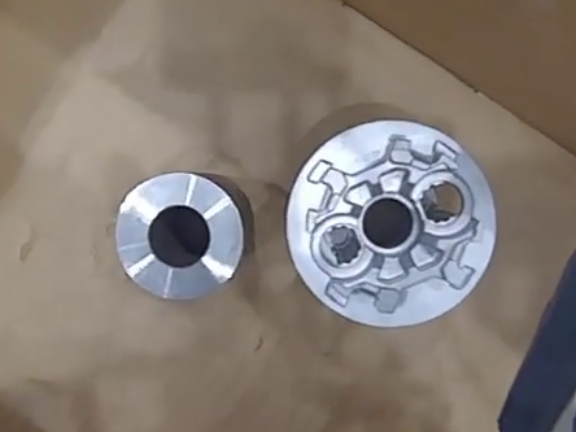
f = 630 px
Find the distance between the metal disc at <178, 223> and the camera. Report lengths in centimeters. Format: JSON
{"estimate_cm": 18.6}
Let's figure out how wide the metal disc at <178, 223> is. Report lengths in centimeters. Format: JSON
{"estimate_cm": 3.7}
